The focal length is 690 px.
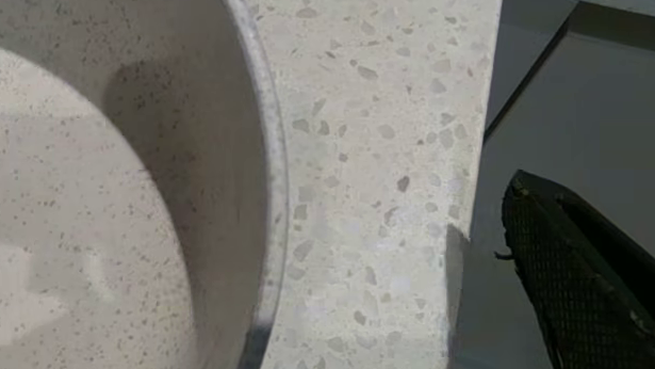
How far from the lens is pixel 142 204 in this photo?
0.150 meters

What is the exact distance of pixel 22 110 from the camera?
154 mm

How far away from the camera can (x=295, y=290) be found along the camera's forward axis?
5.86 inches

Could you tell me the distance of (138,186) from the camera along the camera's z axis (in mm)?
151

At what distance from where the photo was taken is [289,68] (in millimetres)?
176

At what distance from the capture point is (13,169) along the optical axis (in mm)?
150

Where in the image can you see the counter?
[373, 96]

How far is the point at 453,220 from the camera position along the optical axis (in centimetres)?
16.1

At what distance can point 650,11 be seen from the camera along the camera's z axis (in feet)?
0.797
